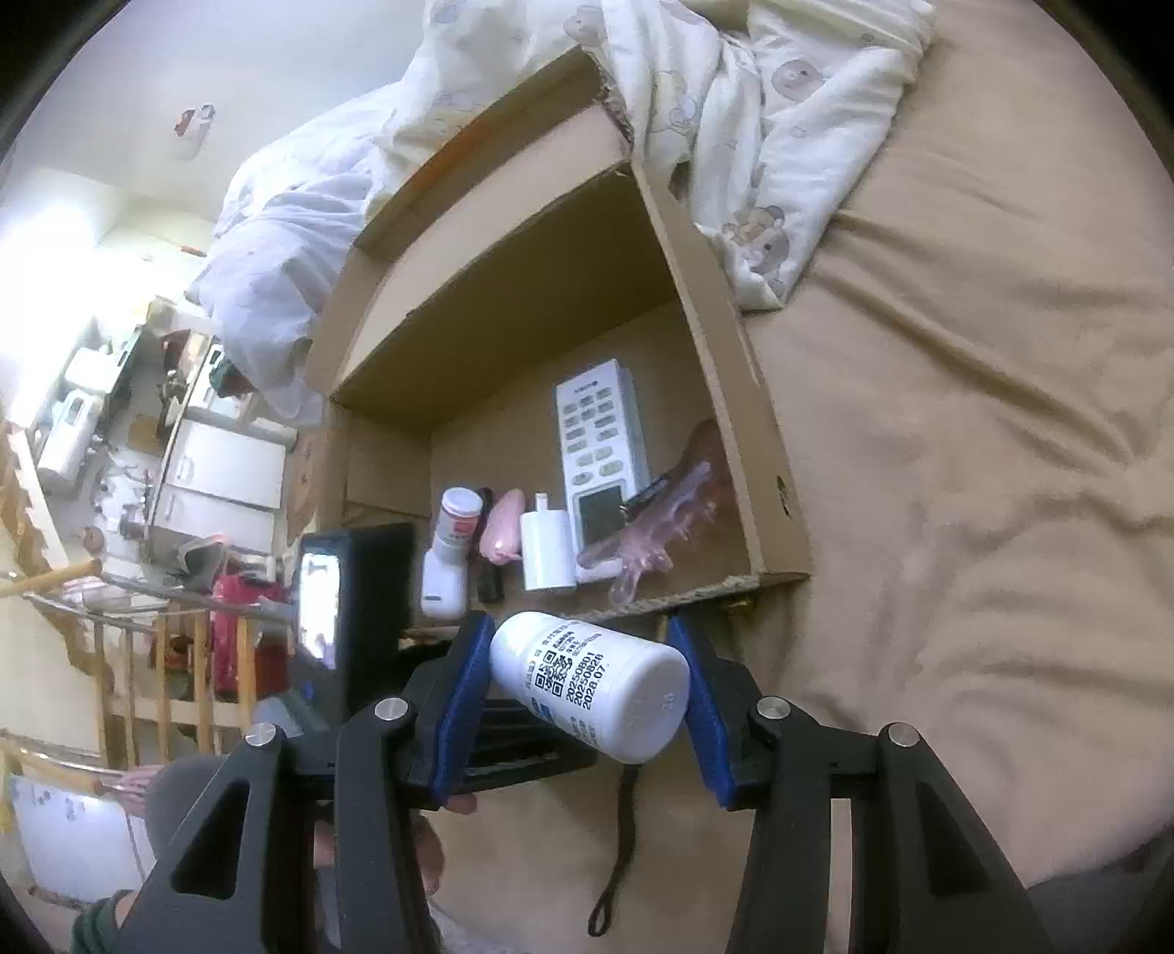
Q1. will need to grip the white remote control, how wide is it
(A) 3.4 centimetres
(B) 6.7 centimetres
(C) 4.8 centimetres
(D) 2.4 centimetres
A1. (C) 4.8 centimetres

